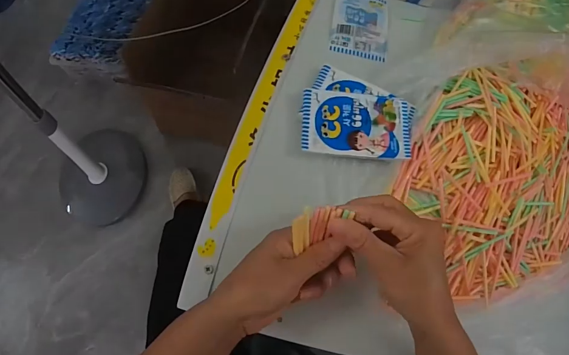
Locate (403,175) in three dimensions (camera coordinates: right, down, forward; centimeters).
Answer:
(11.4, -0.3, 34.6)

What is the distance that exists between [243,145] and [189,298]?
0.147 meters

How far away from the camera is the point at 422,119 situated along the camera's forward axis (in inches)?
14.04

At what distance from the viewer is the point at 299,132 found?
0.350 m

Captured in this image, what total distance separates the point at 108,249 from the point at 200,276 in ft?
2.469

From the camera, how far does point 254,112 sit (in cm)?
36.0

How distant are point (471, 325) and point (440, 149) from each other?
0.598 ft

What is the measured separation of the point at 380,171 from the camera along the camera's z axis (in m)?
0.345

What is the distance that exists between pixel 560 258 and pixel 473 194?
14.1 centimetres

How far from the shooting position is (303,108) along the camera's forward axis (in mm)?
352

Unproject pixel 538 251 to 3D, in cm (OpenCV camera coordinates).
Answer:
(27.2, 7.4, 32.8)

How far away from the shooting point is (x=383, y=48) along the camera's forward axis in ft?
1.317

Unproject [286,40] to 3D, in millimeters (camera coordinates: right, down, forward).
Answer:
(-1, -150, 390)

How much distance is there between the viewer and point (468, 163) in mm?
356

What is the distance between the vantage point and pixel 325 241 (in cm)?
27.2

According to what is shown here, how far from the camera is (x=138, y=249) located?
0.939 meters
